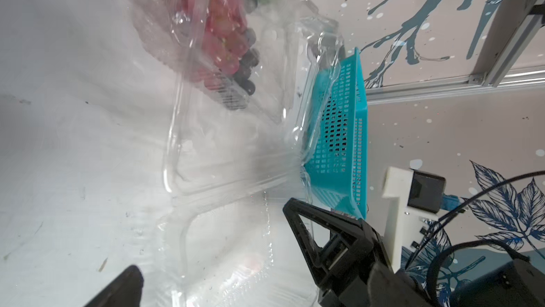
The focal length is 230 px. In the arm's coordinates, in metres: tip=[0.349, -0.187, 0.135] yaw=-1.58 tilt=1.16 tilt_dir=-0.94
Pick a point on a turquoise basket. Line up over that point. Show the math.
Turquoise basket: pixel (335, 167)
Spot straight below the gripper: (92, 235)
Offset right in the image: about 0.393 m
Offset up in the image: about 0.044 m
Image right, in the arm's axes = (cos(yaw), sin(yaw)) = (cos(-1.58), sin(-1.58)) = (-0.009, -1.000)
Image up, in the arm's axes = (-sin(yaw), cos(yaw)) = (1.000, -0.009)
Move = offset right * image right + offset up * image up = 0.393 * (-0.009, -1.000) + 0.044 * (1.000, -0.009) = (0.040, -0.393) m
Target = tip + move = (0.349, -0.187) + (0.040, -0.393) = (0.389, -0.580) m
Distance to move = sqrt(0.040^2 + (-0.393)^2) = 0.395 m
Lined up to begin with (within 0.02 m)? 0.395 >= 0.02, so no
